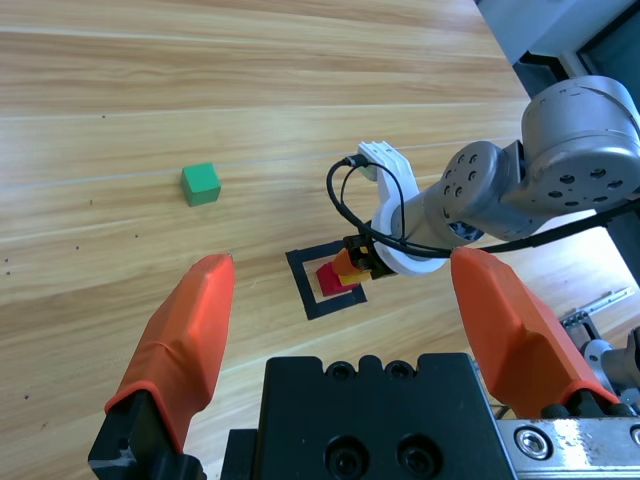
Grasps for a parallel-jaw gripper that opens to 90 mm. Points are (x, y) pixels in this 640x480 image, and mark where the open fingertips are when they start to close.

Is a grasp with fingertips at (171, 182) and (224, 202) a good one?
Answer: Yes

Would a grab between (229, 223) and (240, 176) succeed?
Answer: No

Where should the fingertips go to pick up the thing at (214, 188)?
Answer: [[174, 199], [225, 186]]

